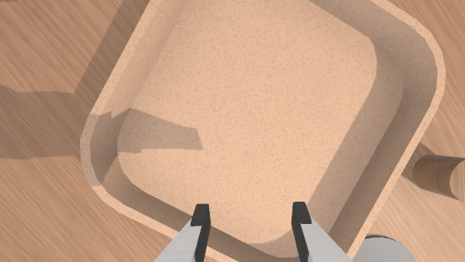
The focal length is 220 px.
| the point at x=176, y=141 or the cylinder at x=453, y=177 closer to end-of-arm tool | The point at x=176, y=141. |
| L/R of the tray at x=263, y=121 w.r.t. gripper | Right. |
| Wrist image vertical direction from the gripper axis for the tray at x=263, y=121 | Up. |
